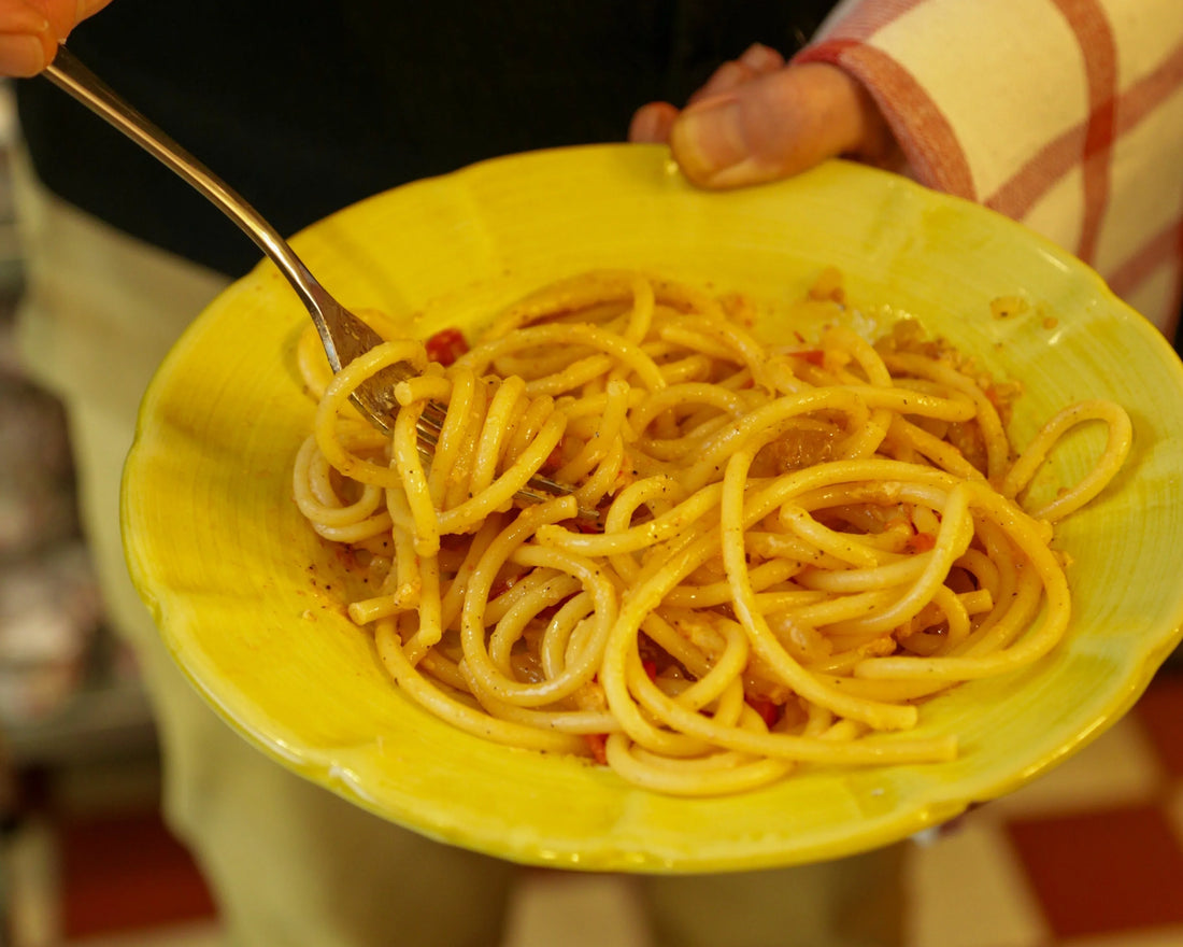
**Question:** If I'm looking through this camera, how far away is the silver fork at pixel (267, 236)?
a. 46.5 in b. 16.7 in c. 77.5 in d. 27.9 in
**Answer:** b

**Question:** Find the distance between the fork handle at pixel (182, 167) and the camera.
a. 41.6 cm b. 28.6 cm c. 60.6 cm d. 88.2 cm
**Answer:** a

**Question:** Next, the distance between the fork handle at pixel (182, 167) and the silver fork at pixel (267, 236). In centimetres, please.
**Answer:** 2.5 cm.

